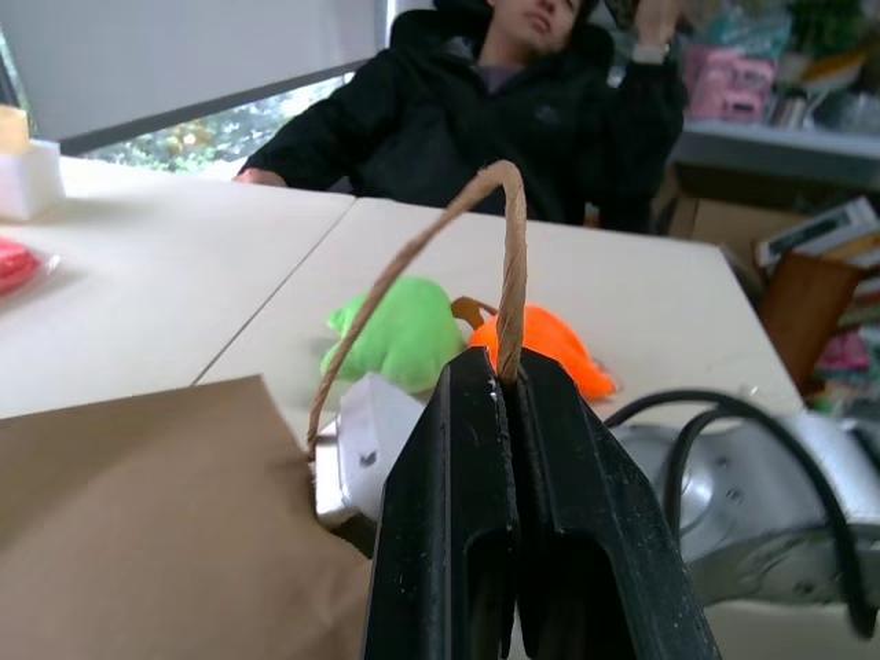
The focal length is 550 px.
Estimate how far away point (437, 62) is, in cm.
96.1
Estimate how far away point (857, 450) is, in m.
0.190
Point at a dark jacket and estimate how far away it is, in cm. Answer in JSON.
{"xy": [410, 129], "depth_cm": 90.5}
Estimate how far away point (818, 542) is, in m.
0.176
